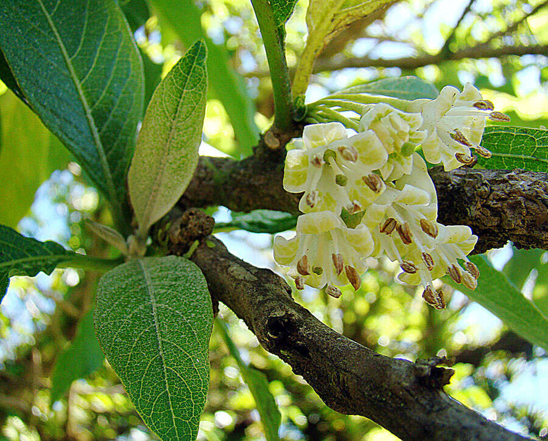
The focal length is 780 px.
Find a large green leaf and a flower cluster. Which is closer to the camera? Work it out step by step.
Large green leaf: pixel (170, 140), depth ≈ 16.3 cm
Flower cluster: pixel (383, 193), depth ≈ 13.4 cm
Depths: 13.4 < 16.3
Closer: flower cluster
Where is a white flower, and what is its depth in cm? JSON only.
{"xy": [333, 168], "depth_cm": 13.5}
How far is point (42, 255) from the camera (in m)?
0.16
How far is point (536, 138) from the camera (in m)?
0.15
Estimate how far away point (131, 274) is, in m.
0.15
